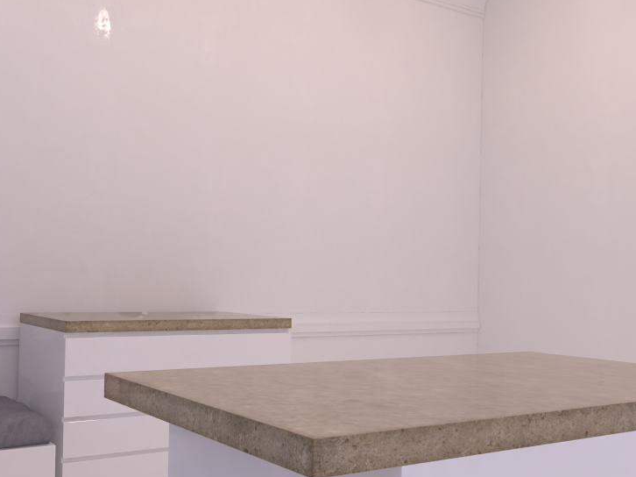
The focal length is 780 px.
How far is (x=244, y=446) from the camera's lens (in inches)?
38.6

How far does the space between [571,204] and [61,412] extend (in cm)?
316

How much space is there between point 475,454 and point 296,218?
3.41 metres

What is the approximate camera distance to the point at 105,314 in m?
3.45

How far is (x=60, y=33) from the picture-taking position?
362 cm

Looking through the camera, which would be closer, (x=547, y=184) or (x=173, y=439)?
(x=173, y=439)

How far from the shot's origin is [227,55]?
4150 millimetres

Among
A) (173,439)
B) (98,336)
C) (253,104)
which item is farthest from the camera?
(253,104)

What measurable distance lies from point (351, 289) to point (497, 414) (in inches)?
139

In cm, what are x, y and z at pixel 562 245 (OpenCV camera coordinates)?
(145, 5, 471)

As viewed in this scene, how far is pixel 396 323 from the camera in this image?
477 centimetres

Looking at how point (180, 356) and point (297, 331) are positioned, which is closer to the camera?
point (180, 356)

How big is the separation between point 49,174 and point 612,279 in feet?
10.1

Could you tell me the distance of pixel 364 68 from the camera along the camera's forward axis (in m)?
4.71

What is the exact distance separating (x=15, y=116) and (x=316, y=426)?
300 cm

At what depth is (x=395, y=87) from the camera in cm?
484

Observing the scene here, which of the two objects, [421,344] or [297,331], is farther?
[421,344]

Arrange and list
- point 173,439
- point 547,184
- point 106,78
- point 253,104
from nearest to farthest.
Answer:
1. point 173,439
2. point 106,78
3. point 253,104
4. point 547,184

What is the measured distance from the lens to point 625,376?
1551 millimetres

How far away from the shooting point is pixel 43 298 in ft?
11.6

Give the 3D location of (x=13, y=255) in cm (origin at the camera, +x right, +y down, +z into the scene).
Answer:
(-138, 8, 346)

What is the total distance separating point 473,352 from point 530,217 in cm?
97

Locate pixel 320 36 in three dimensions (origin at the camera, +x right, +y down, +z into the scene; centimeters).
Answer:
(1, -116, 452)
